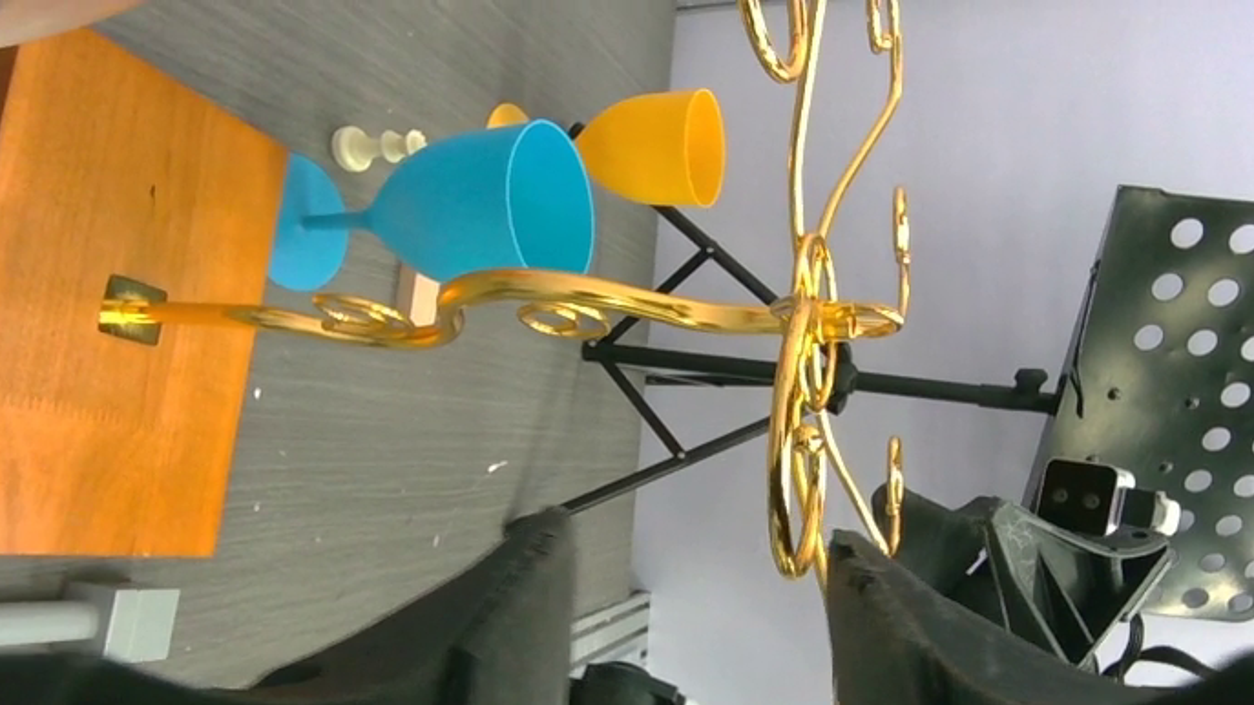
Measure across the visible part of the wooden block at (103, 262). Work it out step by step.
Actual size: about 20.9 cm
Edges: (49, 552), (141, 60)
Apparent size = sqrt((141 - 49)^2 + (552 - 60)^2) = 501 px
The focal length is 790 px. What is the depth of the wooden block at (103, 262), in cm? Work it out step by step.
Depth = focal length * actual size / apparent size = 790 * 20.9 / 501 = 33.0 cm
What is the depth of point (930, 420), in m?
0.862
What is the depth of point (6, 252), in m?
0.294
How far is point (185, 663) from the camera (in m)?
0.396
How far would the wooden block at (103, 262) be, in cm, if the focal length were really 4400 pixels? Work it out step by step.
Depth = focal length * actual size / apparent size = 4400 * 20.9 / 501 = 183.6 cm
